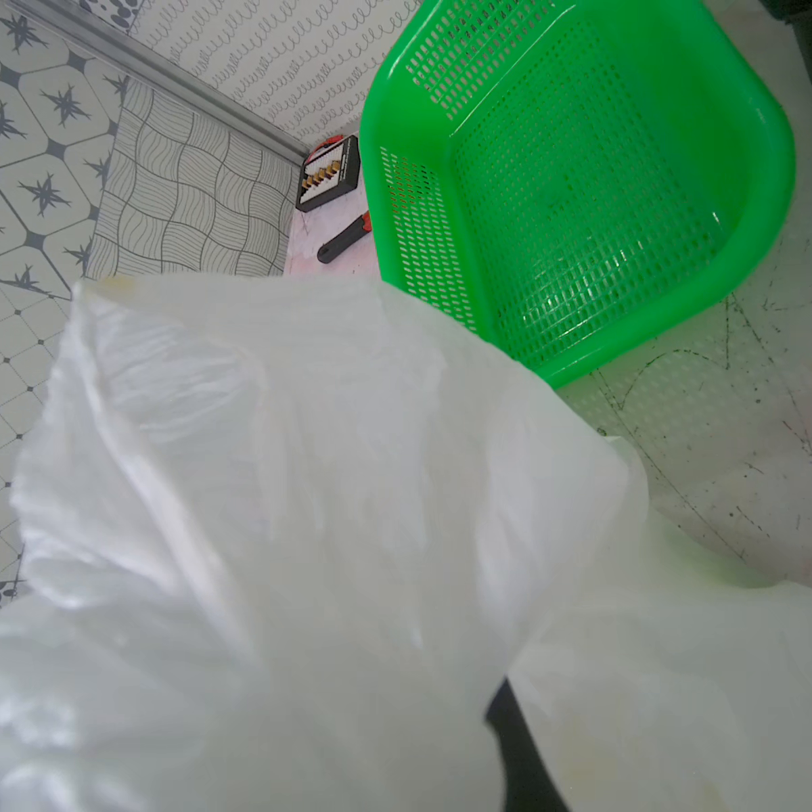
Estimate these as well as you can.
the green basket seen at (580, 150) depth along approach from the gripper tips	37 centimetres
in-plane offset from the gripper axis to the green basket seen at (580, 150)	right 12 centimetres; up 9 centimetres
